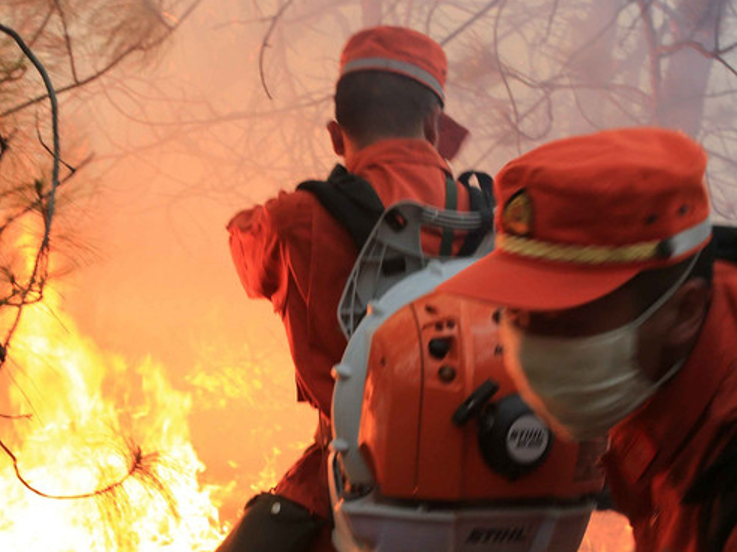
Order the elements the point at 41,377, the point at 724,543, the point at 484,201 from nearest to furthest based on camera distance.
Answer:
the point at 724,543 < the point at 484,201 < the point at 41,377

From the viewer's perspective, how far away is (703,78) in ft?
27.1

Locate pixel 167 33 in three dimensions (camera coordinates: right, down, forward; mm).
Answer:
(-661, -791, 3088)

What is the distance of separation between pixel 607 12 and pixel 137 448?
262 inches

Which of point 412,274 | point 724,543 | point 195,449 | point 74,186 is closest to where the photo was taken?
point 724,543

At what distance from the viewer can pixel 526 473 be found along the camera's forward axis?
5.68ft

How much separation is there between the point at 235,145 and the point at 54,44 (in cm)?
447

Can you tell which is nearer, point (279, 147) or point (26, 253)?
point (26, 253)

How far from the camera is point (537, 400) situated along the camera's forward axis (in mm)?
1278

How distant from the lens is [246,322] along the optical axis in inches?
289

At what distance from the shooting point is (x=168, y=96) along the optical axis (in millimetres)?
6890

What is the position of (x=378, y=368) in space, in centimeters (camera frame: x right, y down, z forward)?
(2, 17, 174)

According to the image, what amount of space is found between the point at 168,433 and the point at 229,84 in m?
2.86

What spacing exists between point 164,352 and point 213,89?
2.04 m

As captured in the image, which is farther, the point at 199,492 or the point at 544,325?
the point at 199,492

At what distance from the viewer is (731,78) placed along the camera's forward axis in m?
9.86

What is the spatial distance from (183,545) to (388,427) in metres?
3.93

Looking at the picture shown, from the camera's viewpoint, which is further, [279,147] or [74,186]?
[279,147]

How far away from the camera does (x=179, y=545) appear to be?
5225 millimetres

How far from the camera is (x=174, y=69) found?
691 cm

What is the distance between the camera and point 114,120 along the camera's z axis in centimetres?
696

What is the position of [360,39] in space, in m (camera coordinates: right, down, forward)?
(-0.03, -0.62, 2.56)

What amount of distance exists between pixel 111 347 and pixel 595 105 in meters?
4.51
